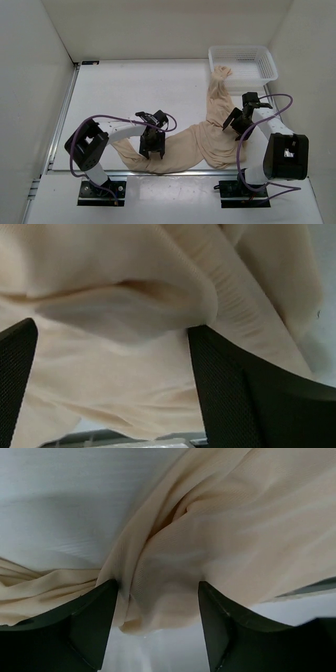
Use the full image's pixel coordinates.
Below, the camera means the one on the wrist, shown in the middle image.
Measured along the approach axis, the fingertips are short of the gathered trousers seen at 108,244 by 1.3 centimetres.
